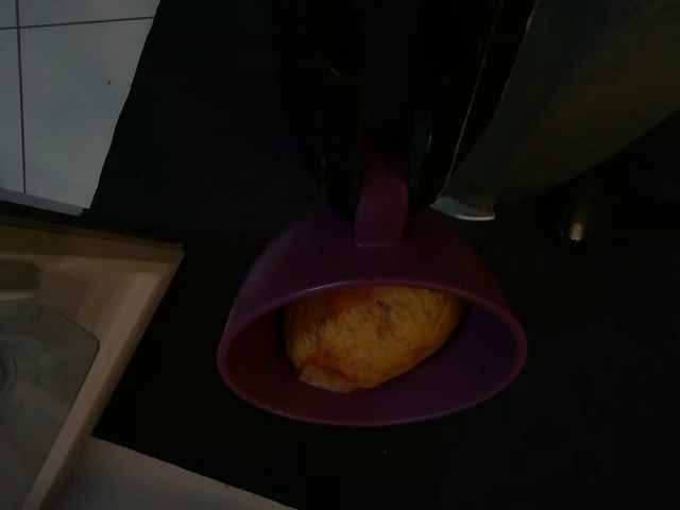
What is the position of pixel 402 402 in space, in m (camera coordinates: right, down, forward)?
(0.024, 0.055, 0.162)

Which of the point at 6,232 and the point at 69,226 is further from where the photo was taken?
the point at 69,226

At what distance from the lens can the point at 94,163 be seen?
2.348 ft

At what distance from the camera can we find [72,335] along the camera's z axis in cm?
34.3

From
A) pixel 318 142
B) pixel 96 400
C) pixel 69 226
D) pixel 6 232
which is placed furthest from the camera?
pixel 96 400

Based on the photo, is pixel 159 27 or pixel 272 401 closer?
pixel 272 401

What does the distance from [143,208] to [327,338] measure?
65.8 centimetres

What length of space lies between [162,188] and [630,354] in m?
0.778

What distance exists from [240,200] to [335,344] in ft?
1.914

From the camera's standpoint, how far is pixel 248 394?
14.4 centimetres

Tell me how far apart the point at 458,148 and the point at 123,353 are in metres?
0.672

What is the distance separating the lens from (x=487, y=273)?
10.7 cm

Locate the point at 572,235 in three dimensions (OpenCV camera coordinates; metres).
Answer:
(0.343, -0.036, 0.621)

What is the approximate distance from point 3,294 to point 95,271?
15.9cm

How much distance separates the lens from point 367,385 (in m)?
0.144

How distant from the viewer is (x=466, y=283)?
92 mm

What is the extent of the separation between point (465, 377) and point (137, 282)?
1.785 feet

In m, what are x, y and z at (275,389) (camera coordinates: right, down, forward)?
(-0.024, 0.047, 0.152)

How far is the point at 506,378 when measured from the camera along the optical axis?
129mm

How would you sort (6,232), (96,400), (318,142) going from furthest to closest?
(96,400) > (6,232) > (318,142)

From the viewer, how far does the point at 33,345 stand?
0.318 meters

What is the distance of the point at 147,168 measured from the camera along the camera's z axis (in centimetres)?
70.2

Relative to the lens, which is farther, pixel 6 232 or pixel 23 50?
pixel 23 50
